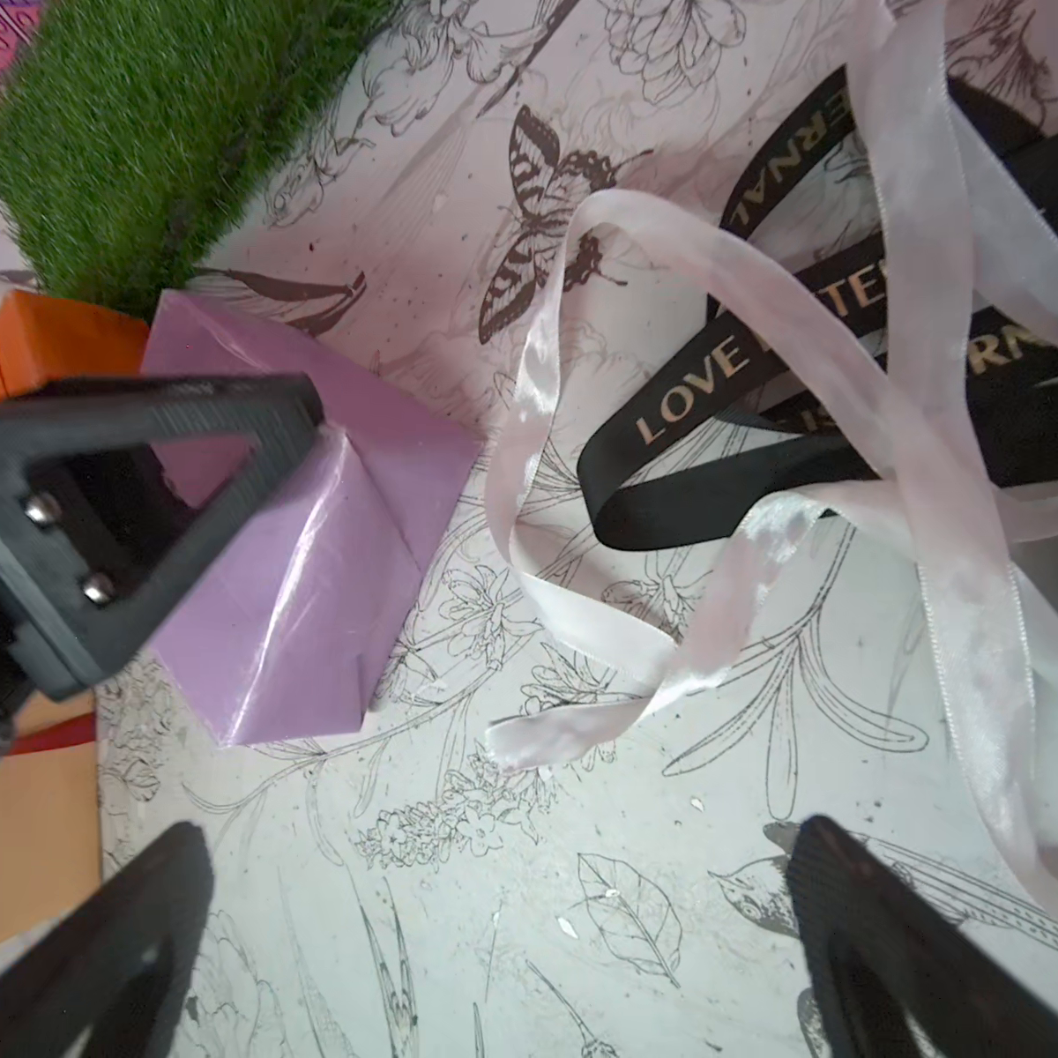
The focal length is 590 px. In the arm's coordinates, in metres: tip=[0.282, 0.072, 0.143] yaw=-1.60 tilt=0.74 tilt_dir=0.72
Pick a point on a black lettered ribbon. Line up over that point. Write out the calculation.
Black lettered ribbon: pixel (672, 404)
Where the gripper would land: (697, 695)
Offset right in the picture ≈ -0.002 m
Offset up in the picture ≈ 0.090 m
Picture right, in the arm's axes = (cos(yaw), sin(yaw)) = (cos(-1.60), sin(-1.60)) = (-0.029, -1.000)
Picture up, in the arm's axes = (-sin(yaw), cos(yaw)) = (1.000, -0.029)
Move = offset right × picture right + offset up × picture up = -0.002 × (-0.029, -1.000) + 0.090 × (1.000, -0.029) = (0.090, -0.001) m
Target = tip + move = (0.282, 0.072) + (0.090, -0.001) = (0.372, 0.071) m
Distance to move = √(0.090² + (-0.001)²) = 0.090 m
Lined up before moving (within 0.02 m)? 0.090 ≥ 0.02, so no
